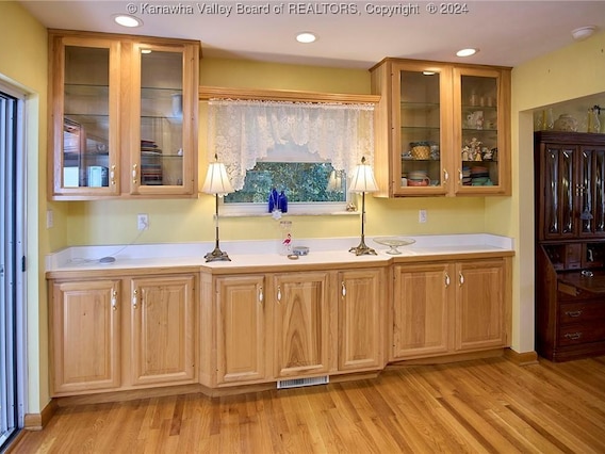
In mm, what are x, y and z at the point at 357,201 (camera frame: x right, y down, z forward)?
(475, -217, 3302)

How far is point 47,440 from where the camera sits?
2.17 m

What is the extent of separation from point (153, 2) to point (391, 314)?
8.44 feet

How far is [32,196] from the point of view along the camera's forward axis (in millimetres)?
2257

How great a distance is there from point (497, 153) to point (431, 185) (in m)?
0.67

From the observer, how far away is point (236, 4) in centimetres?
211

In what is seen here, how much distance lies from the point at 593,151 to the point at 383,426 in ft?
9.95

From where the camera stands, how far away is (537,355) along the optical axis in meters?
3.28

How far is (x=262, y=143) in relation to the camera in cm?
292

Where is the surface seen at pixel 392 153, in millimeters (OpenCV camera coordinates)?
(711, -577, 3016)

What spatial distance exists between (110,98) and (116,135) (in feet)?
0.82

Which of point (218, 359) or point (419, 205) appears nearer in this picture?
point (218, 359)

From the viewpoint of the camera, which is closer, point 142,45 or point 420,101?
point 142,45

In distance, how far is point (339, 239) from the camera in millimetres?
3208

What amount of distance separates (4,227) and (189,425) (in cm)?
161

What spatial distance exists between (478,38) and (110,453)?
134 inches

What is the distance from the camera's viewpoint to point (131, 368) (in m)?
2.53

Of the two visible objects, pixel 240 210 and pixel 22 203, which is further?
pixel 240 210

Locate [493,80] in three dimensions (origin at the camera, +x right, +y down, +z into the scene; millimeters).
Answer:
(1607, -1232, 3222)

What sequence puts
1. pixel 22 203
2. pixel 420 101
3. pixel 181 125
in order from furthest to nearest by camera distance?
pixel 420 101, pixel 181 125, pixel 22 203

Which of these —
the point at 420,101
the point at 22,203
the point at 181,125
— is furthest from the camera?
the point at 420,101

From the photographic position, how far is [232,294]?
2.58 metres

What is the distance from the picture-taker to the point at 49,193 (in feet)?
7.88
